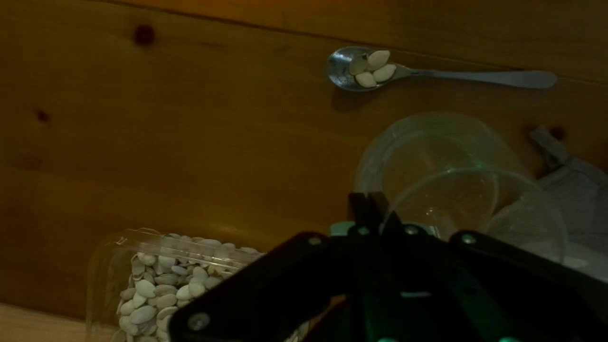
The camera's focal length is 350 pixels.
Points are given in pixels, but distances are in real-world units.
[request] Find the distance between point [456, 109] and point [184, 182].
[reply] 24.2 centimeters
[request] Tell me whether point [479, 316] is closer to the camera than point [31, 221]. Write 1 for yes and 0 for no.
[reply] 1
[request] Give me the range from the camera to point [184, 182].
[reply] 31.7 centimeters
